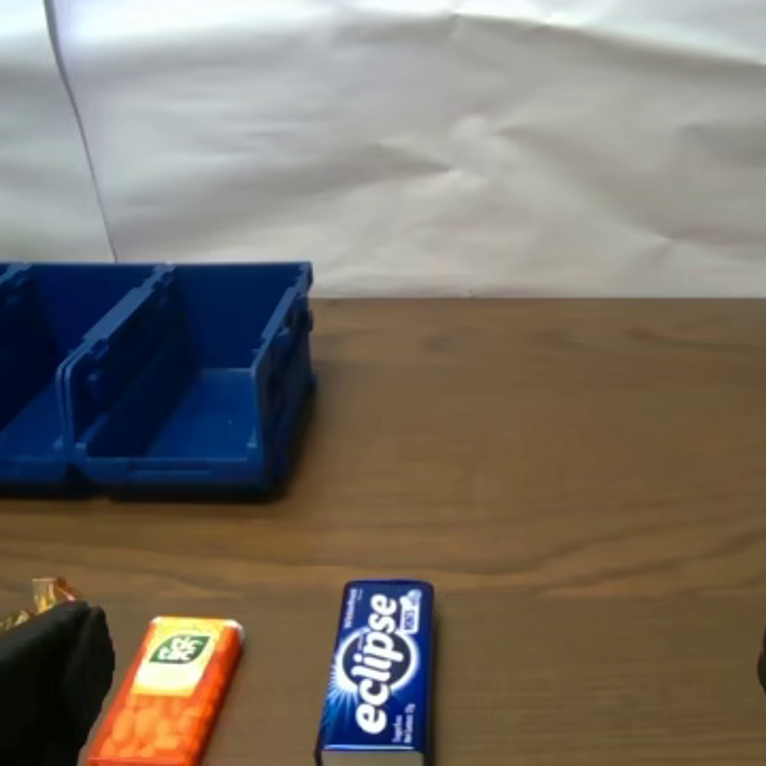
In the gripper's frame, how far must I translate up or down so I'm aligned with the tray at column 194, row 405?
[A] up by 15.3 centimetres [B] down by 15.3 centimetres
B

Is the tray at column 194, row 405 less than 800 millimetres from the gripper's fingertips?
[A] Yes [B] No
A

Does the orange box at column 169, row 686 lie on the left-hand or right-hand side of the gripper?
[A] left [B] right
A

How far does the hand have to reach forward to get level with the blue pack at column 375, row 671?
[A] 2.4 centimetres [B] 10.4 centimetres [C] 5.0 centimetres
B

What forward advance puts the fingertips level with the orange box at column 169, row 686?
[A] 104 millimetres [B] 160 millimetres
A

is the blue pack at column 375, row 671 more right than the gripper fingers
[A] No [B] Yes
A

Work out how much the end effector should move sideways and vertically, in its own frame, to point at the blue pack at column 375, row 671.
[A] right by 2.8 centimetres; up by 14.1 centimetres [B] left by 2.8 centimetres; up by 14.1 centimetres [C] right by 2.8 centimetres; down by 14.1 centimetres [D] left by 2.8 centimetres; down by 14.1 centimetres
D

